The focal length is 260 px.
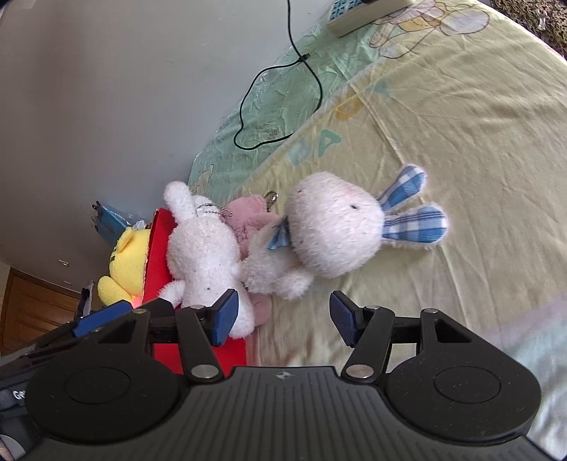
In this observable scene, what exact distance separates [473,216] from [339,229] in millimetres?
95

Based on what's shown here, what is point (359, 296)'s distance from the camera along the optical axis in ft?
0.654

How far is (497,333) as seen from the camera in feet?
0.358

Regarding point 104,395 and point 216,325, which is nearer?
point 104,395

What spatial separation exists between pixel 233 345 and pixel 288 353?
79mm

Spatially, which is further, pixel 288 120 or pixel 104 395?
pixel 288 120

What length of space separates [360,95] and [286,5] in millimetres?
352

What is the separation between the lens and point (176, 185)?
0.869 ft

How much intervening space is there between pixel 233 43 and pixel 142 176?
22.11 inches

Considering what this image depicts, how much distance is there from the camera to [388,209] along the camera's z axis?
0.622ft

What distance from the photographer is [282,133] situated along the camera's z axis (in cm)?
38.6

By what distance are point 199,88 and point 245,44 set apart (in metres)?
0.165

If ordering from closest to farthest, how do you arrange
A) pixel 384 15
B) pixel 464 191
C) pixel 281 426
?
1. pixel 281 426
2. pixel 464 191
3. pixel 384 15

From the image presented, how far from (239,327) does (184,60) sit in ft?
1.936

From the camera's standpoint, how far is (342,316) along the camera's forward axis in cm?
10.9

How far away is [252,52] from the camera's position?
1.646 feet

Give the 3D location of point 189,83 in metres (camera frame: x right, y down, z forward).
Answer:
(-0.236, -0.361, 0.556)

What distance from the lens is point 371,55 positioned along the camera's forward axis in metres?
0.276

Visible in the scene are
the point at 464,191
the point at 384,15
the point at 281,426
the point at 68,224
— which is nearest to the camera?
the point at 281,426

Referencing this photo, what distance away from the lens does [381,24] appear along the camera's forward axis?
10.93 inches

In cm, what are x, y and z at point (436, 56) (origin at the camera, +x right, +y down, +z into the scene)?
(15.6, -17.7, 19.4)

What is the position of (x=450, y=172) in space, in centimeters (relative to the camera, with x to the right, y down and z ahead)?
(12.5, -4.2, 16.7)

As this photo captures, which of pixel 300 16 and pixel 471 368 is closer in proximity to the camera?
pixel 471 368
